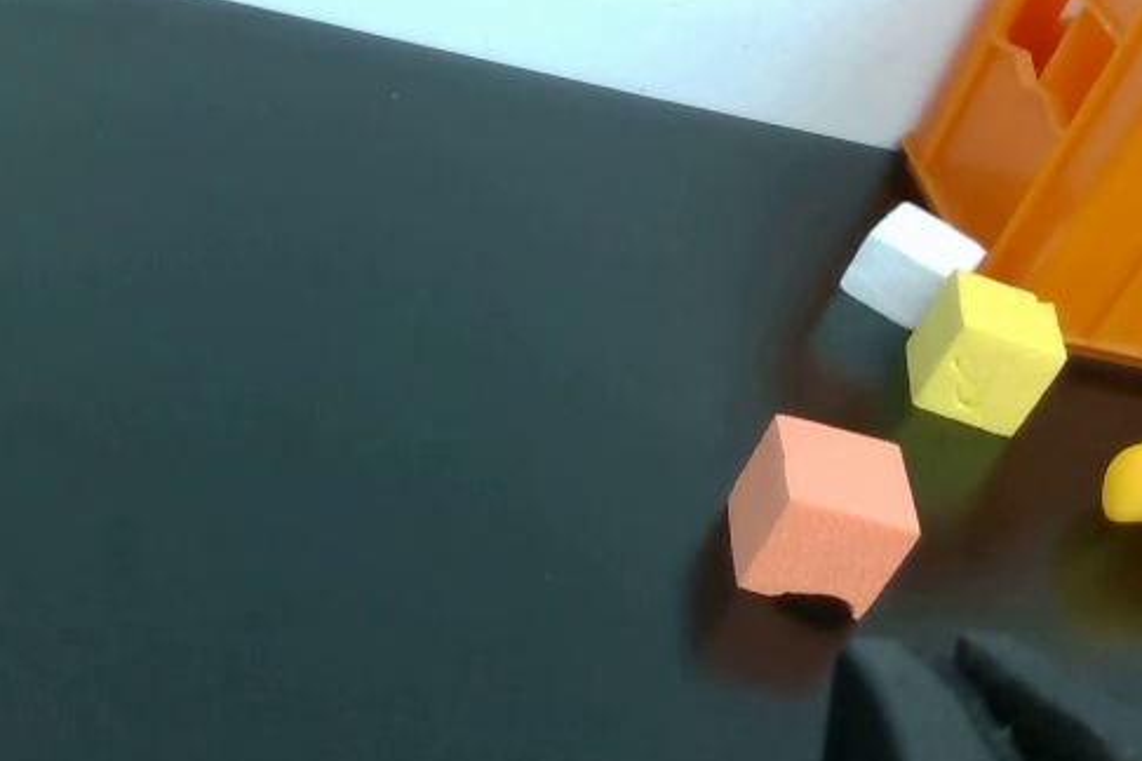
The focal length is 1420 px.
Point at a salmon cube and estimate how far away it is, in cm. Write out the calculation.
Pixel: (823, 513)
Edges: (732, 495), (917, 541)
Size in the image = √((917 − 732)² + (541 − 495)²) = 191 px
Physical size ≈ 5.2 cm
Distance from the camera = focal length × physical size ÷ size in the image = 1420 × 5.2 ÷ 191 = 38.7 cm
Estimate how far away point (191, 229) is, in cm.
45.9
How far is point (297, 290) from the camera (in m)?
0.448
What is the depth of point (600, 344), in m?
0.468
